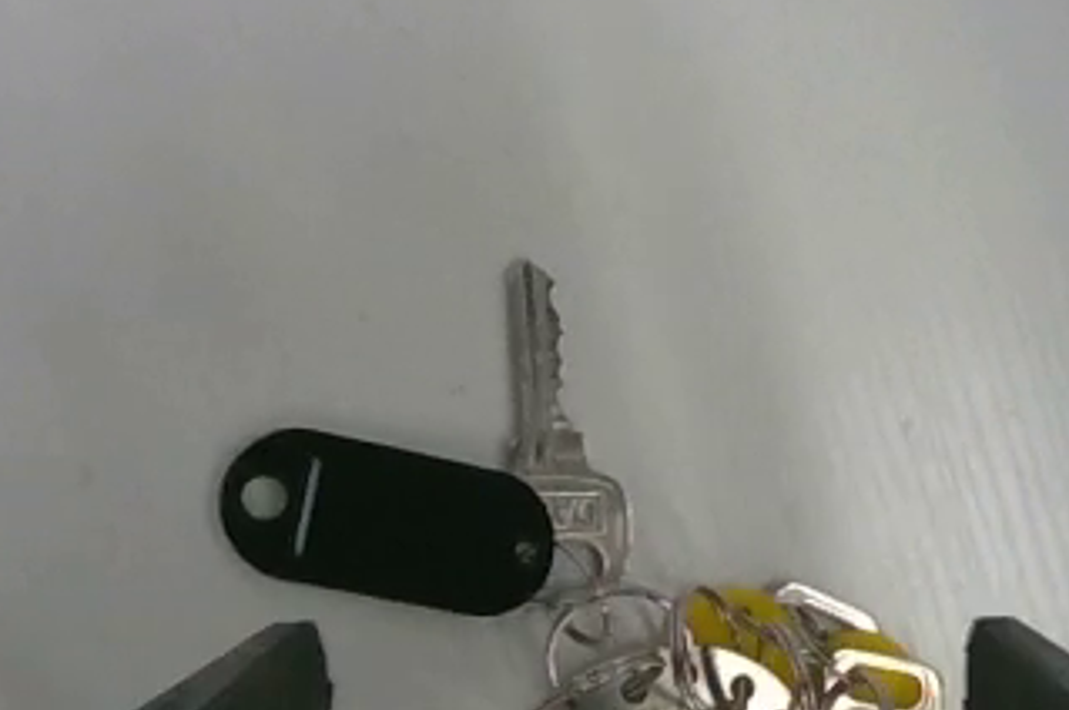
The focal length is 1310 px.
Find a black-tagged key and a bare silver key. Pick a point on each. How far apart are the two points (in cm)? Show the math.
Black-tagged key: at (330, 514), depth ≈ 18.6 cm
Bare silver key: at (591, 514), depth ≈ 20.3 cm
Gap in the image plane ≈ 3.6 cm
Depth gap = 20.3 − 18.6 = 1.7 cm
Total distance = √(gap in the image plane² + depth gap²) = √(3.6² + 1.7²) = 4.0 cm
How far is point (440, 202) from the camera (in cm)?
19.8
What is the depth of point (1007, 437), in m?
0.233
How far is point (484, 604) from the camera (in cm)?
19.3
